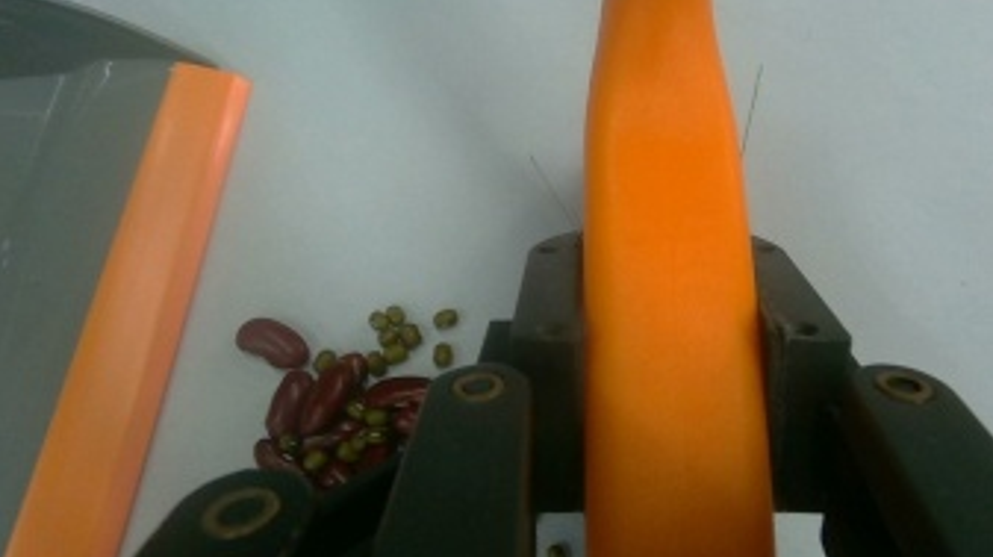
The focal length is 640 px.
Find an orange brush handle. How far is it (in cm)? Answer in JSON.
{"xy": [679, 493], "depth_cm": 7.3}
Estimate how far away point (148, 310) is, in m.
0.135
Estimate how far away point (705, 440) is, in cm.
7.6
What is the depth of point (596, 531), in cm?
7.4
